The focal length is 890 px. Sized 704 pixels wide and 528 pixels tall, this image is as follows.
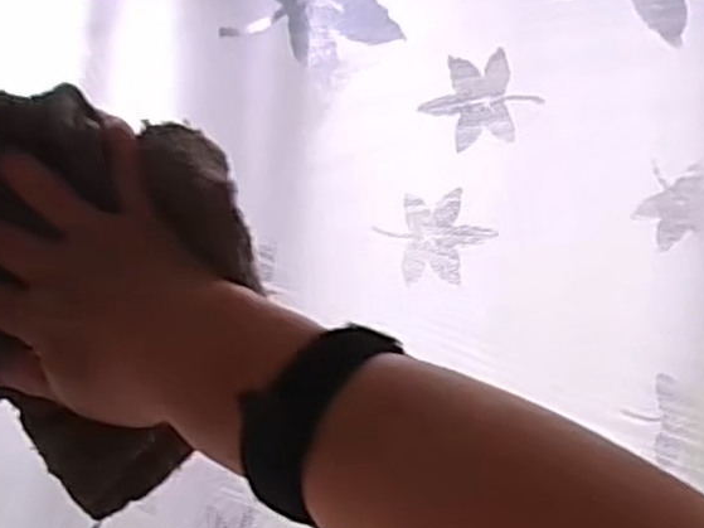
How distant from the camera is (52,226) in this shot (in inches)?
14.93

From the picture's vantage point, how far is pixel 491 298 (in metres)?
0.403

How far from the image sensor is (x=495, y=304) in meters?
0.403

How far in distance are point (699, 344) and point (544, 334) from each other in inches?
2.46

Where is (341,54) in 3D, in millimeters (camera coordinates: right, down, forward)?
(-6, -94, 424)

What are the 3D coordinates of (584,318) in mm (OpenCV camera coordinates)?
(98, 24, 402)

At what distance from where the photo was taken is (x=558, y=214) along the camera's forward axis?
0.408m

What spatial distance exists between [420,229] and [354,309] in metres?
0.045

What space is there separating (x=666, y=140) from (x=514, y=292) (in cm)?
9.0

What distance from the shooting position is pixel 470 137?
0.415 metres

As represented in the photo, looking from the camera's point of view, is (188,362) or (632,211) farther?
(632,211)

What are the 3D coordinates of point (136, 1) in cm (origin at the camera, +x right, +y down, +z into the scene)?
(-10.3, -12.4, 43.3)

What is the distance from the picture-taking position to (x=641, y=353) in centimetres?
40.0

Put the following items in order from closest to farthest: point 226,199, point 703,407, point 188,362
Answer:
1. point 188,362
2. point 226,199
3. point 703,407

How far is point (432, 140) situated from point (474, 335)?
0.291 ft

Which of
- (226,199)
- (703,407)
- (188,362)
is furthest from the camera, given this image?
(703,407)

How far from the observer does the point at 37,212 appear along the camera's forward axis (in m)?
0.382

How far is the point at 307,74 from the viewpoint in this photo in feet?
1.391

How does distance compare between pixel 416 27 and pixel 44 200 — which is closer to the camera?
pixel 44 200

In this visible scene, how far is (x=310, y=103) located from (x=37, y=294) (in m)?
0.152

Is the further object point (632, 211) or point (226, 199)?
point (632, 211)

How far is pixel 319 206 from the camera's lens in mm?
413
